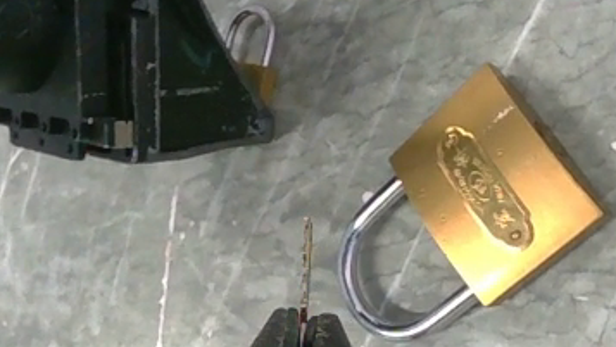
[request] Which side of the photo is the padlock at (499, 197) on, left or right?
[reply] Right.
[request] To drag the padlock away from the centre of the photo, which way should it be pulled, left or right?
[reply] Right.
